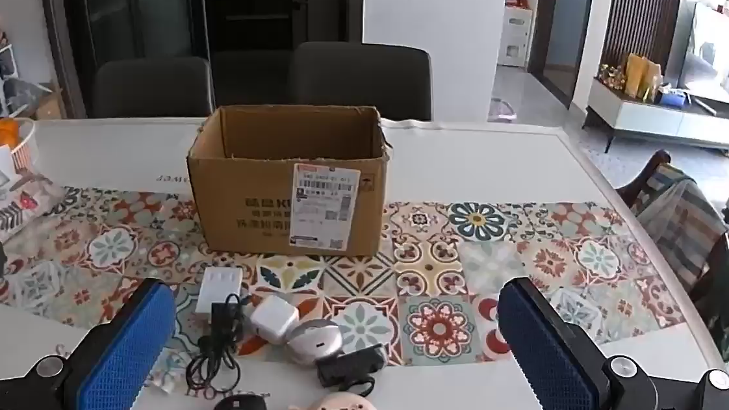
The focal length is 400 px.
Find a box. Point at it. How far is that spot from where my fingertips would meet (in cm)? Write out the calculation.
Where the fingertips would meet: pixel (339, 278), depth ≈ 12.9 cm
Box: pixel (249, 182), depth ≈ 47.0 cm
Ahead = object depth − fingertip depth = 47.0 − 12.9 = 34.1 cm
Right of the fingertips ≈ -10.4 cm
Down from the fingertips ≈ -2.0 cm
Total distance = √(ahead² + right² + down²) = √(34.1² + (-10.4)² + (-2.0)²) = 35.7 cm
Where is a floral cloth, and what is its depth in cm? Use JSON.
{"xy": [422, 299], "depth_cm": 47.3}
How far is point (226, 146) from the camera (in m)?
0.610
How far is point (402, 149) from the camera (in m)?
0.783
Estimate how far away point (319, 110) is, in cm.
58.1
